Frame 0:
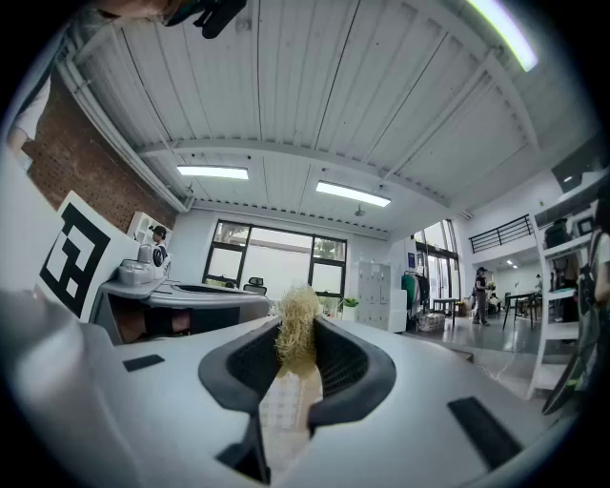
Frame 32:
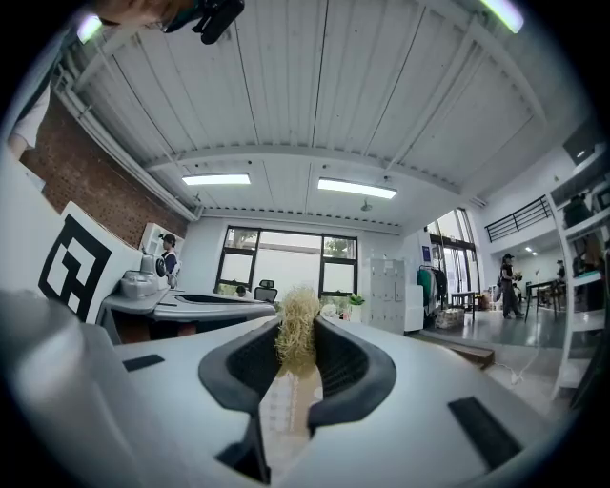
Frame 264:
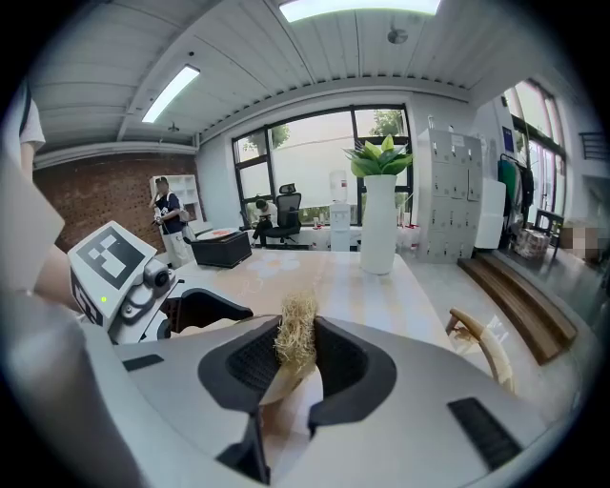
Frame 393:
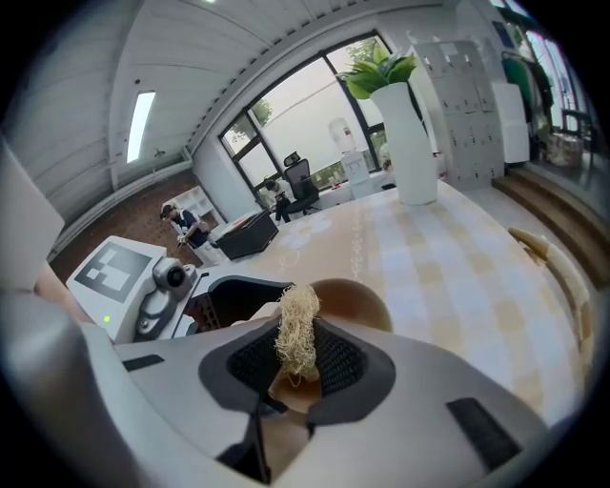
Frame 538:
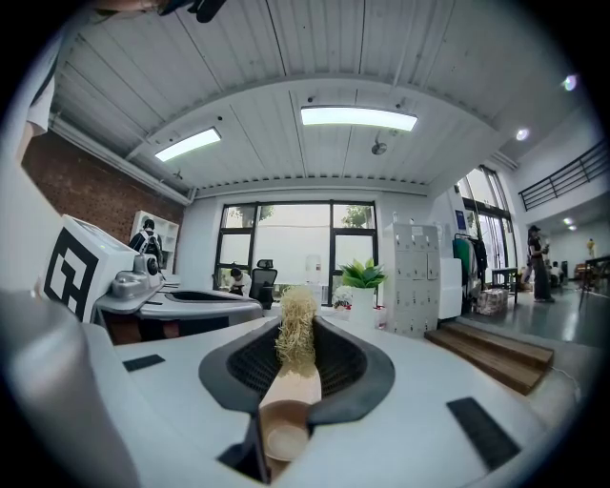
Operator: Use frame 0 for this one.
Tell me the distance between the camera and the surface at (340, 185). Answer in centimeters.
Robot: 190
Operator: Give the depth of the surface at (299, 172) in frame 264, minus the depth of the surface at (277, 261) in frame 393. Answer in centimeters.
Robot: 228
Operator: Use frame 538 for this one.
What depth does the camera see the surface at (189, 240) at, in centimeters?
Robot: 299
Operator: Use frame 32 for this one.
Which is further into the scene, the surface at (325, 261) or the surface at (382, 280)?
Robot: surface at (325, 261)
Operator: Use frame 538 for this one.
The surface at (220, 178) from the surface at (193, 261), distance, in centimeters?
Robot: 199
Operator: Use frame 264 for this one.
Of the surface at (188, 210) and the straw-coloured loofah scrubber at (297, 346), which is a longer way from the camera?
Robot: surface at (188, 210)
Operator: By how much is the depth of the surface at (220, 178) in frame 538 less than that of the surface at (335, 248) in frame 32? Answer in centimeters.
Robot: 103
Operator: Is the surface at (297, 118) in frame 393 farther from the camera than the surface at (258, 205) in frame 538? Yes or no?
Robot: no
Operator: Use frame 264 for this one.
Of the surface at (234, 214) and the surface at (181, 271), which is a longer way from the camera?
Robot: surface at (234, 214)
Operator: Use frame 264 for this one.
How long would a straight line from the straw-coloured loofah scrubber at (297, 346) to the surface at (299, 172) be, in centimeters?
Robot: 297
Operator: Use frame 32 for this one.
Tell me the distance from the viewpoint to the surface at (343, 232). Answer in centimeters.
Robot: 369
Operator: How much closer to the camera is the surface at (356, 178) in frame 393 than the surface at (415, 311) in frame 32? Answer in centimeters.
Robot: 72
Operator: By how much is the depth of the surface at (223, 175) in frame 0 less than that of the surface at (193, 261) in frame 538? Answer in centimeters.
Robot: 101
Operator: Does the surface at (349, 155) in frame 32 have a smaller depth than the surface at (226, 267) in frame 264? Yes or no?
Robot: no
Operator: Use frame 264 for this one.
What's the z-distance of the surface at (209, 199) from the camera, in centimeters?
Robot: 315
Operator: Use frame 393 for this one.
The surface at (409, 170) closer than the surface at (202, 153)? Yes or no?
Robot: yes
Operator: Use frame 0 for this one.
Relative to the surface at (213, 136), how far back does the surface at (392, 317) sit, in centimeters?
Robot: 127
